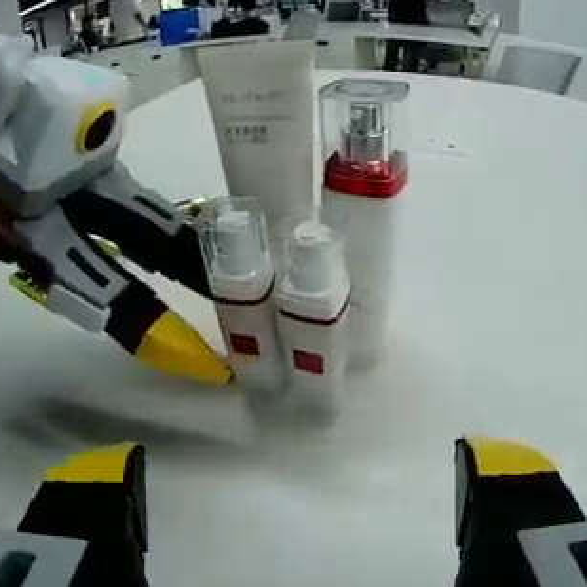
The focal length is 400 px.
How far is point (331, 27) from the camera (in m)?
2.433
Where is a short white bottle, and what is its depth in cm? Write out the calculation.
Position in the image: (312, 289)
Endpoints: (278, 316), (346, 316)
Size in pixels = 346 - 278 = 68 px
True size ≈ 3.1 cm
Distance = focal length × true size / size in pixels = 400 × 3.1 / 68 = 18.2 cm
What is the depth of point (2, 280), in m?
0.362
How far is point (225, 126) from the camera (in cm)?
19.7
